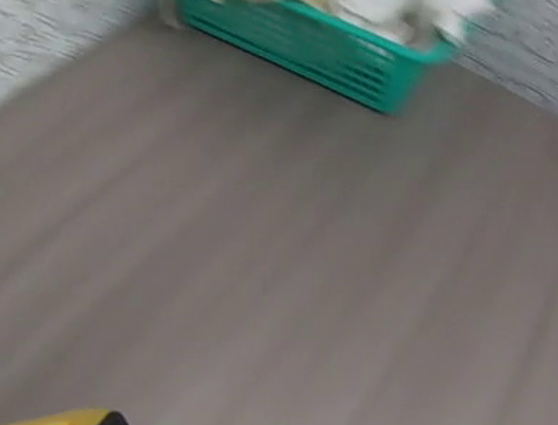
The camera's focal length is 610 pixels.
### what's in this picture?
a blurry view of a grey-brown surface with wood-like streaks, with a green plastic basket of pale items at the top and a bit of something yellow and black at the bottom edge.

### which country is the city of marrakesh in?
morocco

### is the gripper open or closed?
can't tell, since there's only a bit of yellow and black at the bottom edge and no full view of a gripper.

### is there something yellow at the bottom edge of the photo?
yes, there's a bit of yellow in the bottom left.

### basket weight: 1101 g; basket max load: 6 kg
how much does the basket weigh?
it weighs 1101 g.

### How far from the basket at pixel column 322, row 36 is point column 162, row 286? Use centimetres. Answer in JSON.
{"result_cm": 29.3}

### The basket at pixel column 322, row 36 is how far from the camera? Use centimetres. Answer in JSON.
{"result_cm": 58.7}

